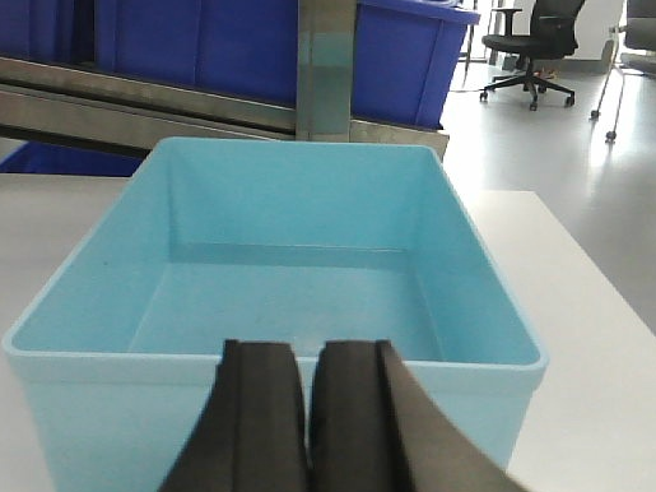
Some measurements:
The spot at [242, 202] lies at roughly 22.3 inches from the camera.
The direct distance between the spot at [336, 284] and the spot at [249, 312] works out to 3.2 inches.
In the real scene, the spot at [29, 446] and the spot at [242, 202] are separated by 10.6 inches, point to point.
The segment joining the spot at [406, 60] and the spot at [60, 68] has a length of 16.4 inches.
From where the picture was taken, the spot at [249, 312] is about 19.3 inches away.
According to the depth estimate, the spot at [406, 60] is 30.5 inches from the camera.
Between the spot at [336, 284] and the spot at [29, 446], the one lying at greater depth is the spot at [336, 284].
